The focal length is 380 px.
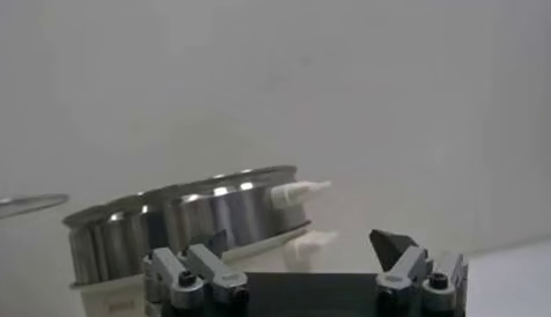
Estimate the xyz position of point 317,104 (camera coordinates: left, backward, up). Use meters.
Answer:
(-0.089, -0.795, 0.113)

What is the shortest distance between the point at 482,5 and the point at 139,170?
2.668 feet

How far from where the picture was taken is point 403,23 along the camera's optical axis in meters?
0.752

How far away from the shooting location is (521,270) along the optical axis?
546 mm

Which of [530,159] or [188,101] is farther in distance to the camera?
[188,101]

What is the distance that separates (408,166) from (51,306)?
91.1cm

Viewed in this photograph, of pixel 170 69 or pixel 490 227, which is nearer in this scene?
pixel 490 227

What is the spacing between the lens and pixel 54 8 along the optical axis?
980mm

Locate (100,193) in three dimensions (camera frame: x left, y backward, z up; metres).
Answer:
(0.426, -0.927, -0.085)

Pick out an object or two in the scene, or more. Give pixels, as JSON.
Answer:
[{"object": "steamer", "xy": [186, 228]}]

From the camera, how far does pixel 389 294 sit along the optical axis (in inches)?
5.77

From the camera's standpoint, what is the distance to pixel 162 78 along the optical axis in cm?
89.2

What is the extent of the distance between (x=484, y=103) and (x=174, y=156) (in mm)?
662

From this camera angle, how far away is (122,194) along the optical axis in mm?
912

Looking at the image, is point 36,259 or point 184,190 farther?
point 36,259

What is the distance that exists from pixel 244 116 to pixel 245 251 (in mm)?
482

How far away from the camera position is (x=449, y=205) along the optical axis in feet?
2.363

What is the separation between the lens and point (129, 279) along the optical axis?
0.367m
